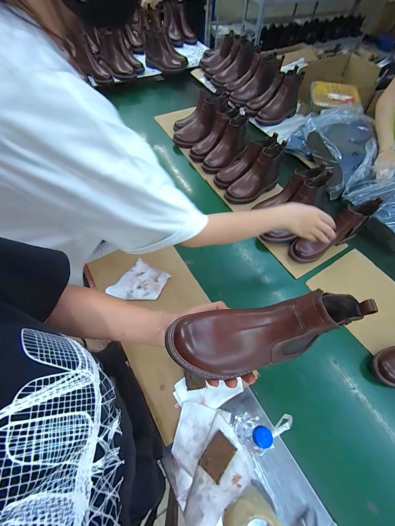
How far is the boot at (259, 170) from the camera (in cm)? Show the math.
Edges: (285, 142), (230, 203)
Physical span ~ 30.0 cm
Span in the image = sqrt((285 - 230)**2 + (203 - 142)**2) = 82 px
Focal length ~ 230 px
Depth = focal length * physical span / span in the image = 230 * 30.0 / 82 = 84.1 cm
